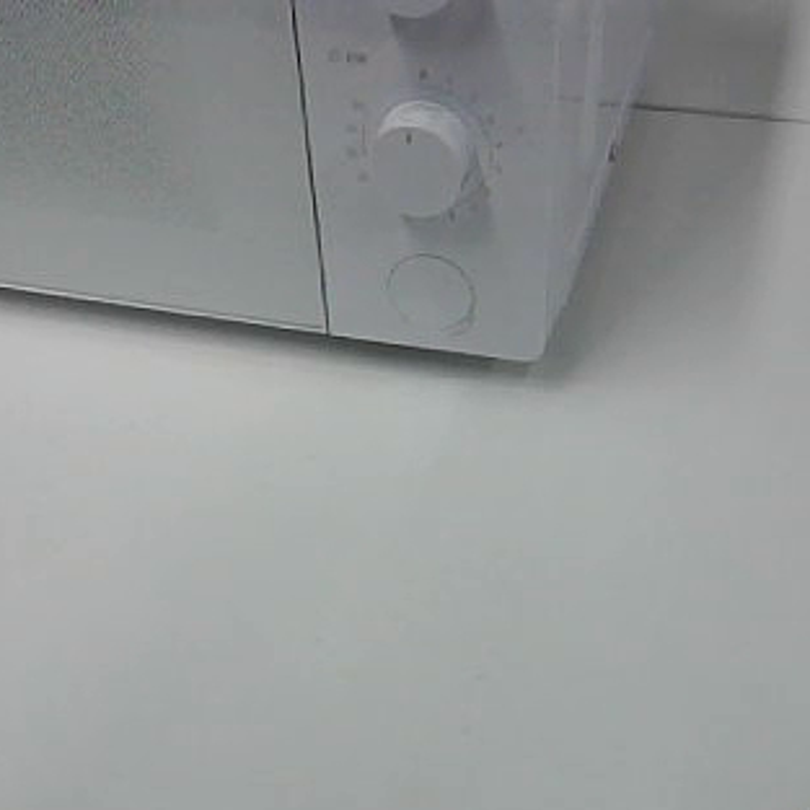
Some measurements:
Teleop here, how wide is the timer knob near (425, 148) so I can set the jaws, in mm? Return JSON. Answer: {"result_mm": 38}
